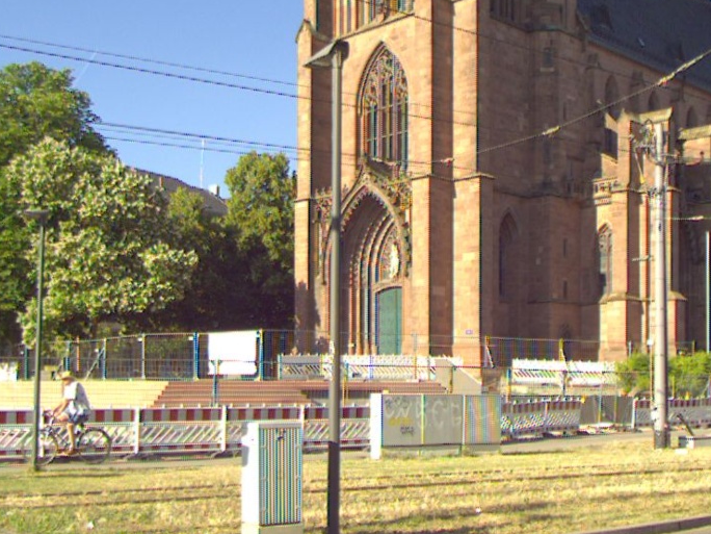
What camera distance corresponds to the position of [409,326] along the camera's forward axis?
52461mm

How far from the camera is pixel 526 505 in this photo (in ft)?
44.5

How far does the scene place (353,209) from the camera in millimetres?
58500

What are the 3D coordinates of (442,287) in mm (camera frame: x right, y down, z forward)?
(4438, 1062, 53124)

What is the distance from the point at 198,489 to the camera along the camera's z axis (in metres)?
15.4

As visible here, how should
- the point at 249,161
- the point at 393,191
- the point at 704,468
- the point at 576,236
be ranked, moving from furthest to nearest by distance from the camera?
the point at 249,161, the point at 576,236, the point at 393,191, the point at 704,468

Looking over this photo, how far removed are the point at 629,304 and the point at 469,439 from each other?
35474 millimetres

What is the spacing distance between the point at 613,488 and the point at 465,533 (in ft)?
18.4

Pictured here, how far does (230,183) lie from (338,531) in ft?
227

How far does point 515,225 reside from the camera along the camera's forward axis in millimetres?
58117

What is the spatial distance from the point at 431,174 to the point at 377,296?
8420 millimetres

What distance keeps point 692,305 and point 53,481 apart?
1977 inches

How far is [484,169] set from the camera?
56474 mm

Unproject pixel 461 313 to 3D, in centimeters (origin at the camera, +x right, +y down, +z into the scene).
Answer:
(533, 235, 5243)

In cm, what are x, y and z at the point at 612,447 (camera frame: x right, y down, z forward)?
(613, 415, 2448)

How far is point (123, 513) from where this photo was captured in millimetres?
12462

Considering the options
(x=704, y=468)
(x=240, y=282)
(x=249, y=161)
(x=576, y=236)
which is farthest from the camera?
(x=249, y=161)

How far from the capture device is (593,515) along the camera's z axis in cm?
1172

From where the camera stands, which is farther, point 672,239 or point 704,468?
point 672,239

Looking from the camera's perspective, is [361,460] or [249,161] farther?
[249,161]

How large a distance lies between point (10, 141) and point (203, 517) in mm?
46336

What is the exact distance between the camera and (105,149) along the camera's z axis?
192 feet

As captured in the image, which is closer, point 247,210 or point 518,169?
point 518,169
